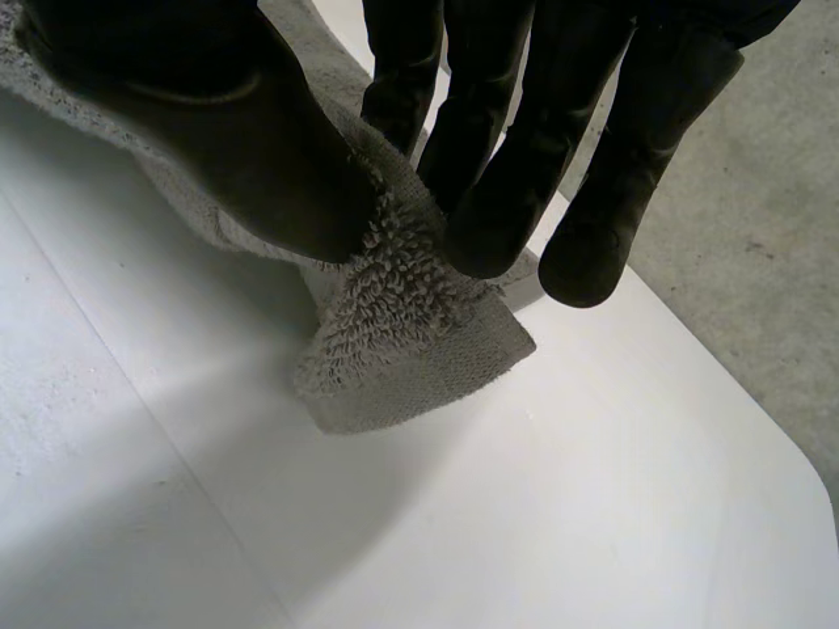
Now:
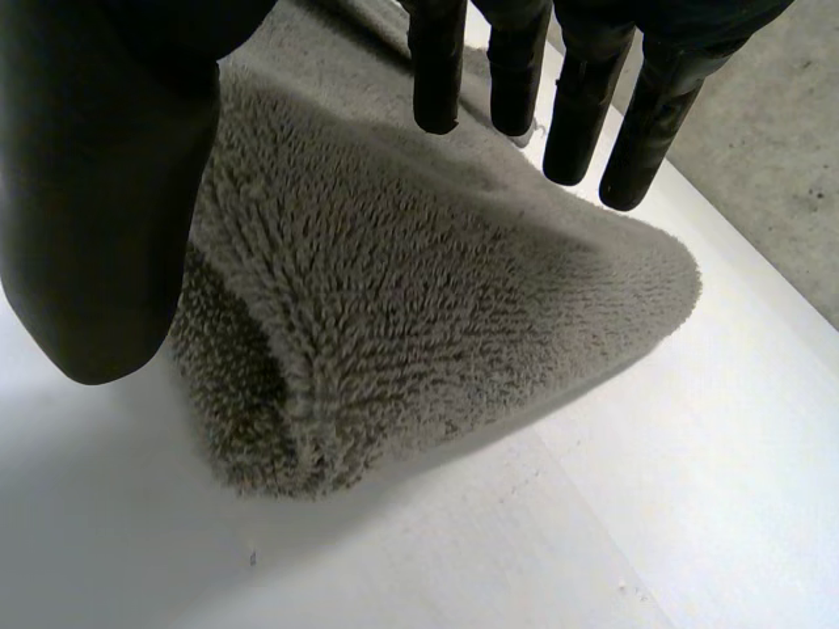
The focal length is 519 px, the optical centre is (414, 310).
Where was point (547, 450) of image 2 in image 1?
[118, 372]
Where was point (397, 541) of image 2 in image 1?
out of view
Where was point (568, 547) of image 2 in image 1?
[102, 452]
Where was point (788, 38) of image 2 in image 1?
out of view
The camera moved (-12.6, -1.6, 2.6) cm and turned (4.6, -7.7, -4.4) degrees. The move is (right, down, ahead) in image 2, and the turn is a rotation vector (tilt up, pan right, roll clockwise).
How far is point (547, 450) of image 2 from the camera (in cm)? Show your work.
Same point in image 1: (118, 372)
Lens distortion: small
Corrected for the turn = (118, 372) rotated by (-4.6, 7.7, 4.4) degrees = (197, 390)
Disparity in x = 197 − 547 = -350 px
Pixels from centre = 197 − 414 = -217 px
Depth = (focal length × move right − pixels from centre × move ahead) / disparity = (519 × (-12.6) − (-217) × 2.6) / (-350) = (-6539.4 − (-564.2)) / (-350) = -5975.2 / (-350) = 17.1 cm
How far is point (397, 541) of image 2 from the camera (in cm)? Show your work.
Same point in image 1: out of view, so can't triangulate
Estimated depth ≈ 12.0 cm
